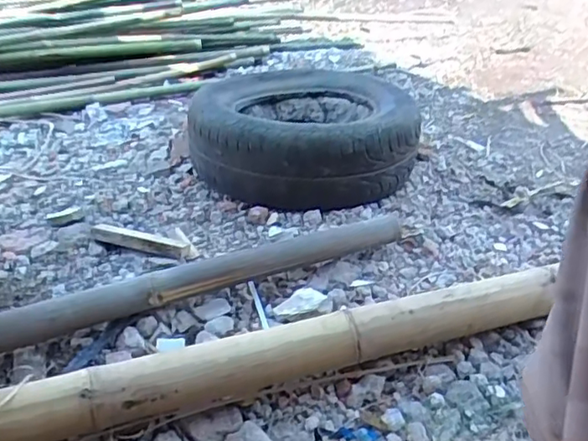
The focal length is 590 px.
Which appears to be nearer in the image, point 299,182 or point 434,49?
point 299,182

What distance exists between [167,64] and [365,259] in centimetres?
126.7

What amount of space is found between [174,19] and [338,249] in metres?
1.385

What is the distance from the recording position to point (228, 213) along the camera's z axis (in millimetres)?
1405

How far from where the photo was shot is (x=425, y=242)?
4.308ft

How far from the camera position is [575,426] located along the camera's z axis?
0.916 feet

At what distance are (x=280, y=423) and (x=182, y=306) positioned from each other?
0.984ft

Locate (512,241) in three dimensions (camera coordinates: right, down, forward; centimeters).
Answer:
(49.5, 4.8, 133.9)

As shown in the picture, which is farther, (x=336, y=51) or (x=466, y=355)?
(x=336, y=51)

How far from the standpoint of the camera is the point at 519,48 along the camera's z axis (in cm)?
267.6

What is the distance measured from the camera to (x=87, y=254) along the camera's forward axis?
1.225 meters

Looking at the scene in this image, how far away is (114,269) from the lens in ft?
3.921

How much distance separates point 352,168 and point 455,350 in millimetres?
505

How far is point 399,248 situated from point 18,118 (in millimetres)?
1243

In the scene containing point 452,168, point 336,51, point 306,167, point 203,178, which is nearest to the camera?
point 306,167

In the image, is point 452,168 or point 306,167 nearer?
point 306,167

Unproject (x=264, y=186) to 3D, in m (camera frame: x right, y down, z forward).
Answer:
(-0.068, -0.078, 1.354)

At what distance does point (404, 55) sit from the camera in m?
2.592

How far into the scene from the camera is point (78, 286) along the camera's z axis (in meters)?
1.148

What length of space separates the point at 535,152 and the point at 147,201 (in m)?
1.147

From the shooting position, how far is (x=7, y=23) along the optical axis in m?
1.975

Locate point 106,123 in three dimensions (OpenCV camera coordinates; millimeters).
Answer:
(-587, -303, 1850)

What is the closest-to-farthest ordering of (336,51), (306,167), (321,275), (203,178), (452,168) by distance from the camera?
(321,275), (306,167), (203,178), (452,168), (336,51)
